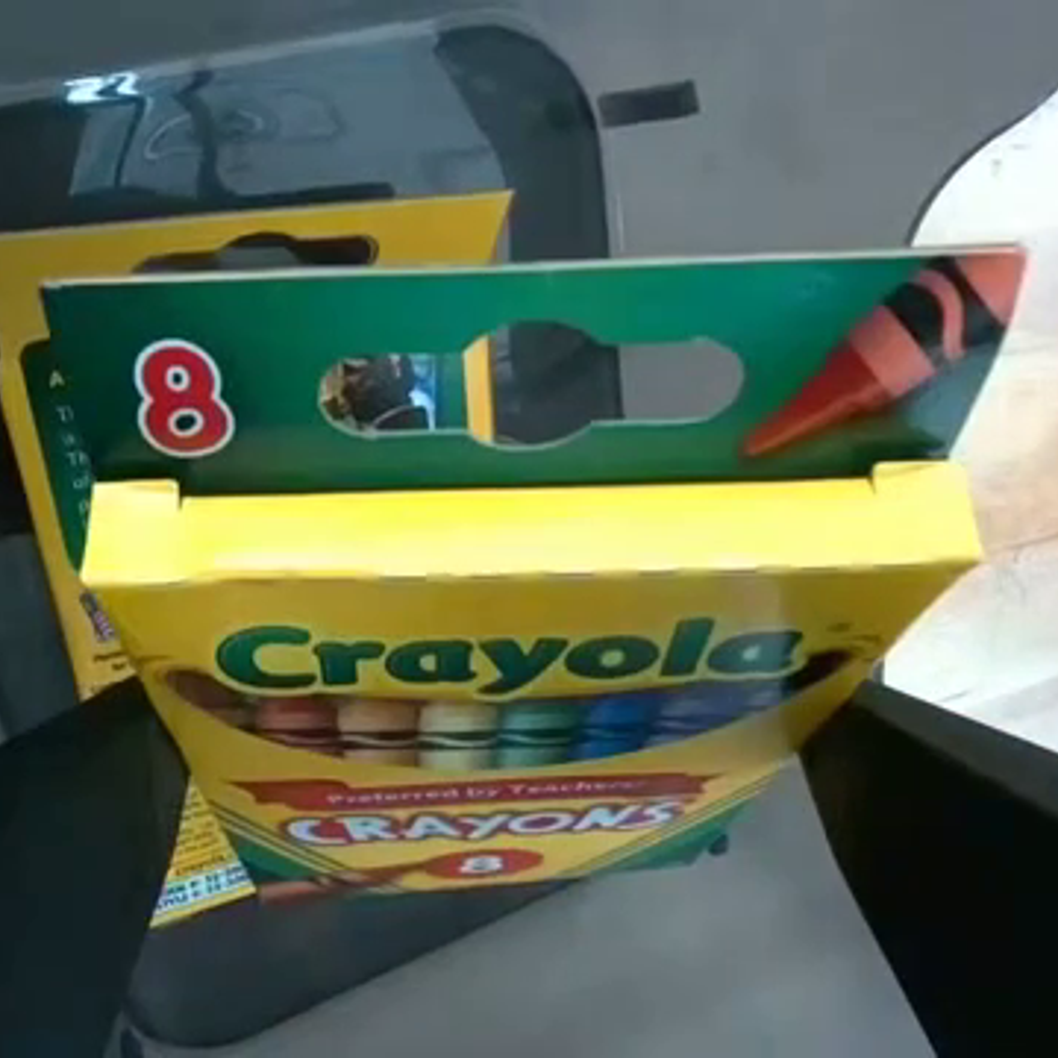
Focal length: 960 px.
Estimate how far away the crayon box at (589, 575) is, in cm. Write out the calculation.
Actual size ≈ 6.8 cm
Endpoints: (93, 591), (971, 563)
Size in the image = √((971 - 93)² + (591 - 563)²) = 878 px
Depth = focal length · actual size / size in the image = 960 · 6.8 / 878 = 7.4 cm
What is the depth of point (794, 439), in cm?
7.6
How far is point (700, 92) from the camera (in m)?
0.18
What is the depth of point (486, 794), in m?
0.10
